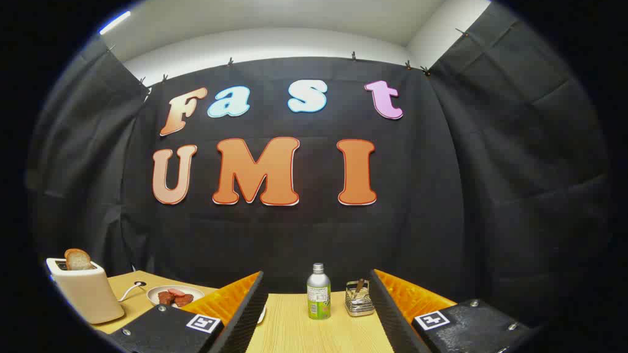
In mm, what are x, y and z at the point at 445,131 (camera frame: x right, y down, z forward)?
(633, -268, 808)

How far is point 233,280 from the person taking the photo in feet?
2.352

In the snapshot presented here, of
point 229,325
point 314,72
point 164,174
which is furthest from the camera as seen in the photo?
point 314,72

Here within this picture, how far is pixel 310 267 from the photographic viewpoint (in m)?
0.736

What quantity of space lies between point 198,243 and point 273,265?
0.375 meters

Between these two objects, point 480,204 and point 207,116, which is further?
point 207,116

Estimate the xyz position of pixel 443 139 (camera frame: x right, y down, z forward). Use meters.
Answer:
(0.608, -0.214, 0.803)

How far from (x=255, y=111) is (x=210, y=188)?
0.475m

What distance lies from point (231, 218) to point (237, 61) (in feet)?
4.228

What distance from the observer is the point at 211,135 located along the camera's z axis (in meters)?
0.897

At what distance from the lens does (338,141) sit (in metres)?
0.885

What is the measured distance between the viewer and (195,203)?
0.810m

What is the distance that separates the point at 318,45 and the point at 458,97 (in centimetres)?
113.1

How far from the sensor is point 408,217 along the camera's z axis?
809mm

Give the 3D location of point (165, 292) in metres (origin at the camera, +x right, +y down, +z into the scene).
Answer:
(-0.486, 0.410, 0.405)

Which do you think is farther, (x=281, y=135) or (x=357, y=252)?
(x=281, y=135)

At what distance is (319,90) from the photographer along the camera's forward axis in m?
0.967

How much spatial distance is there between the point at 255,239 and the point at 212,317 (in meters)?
0.758

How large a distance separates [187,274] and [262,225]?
0.520 metres

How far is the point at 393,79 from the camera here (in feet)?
3.302

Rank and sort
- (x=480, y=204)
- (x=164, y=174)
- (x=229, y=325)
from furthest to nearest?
(x=164, y=174) → (x=480, y=204) → (x=229, y=325)

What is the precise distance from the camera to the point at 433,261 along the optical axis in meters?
0.677
